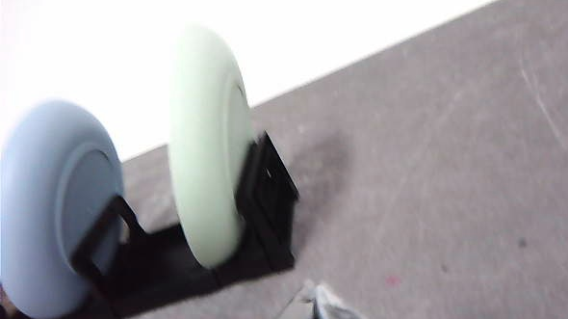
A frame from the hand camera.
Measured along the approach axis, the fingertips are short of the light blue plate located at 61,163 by 22.9 cm.
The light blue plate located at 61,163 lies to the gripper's left.
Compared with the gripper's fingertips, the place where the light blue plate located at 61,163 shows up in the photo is higher.
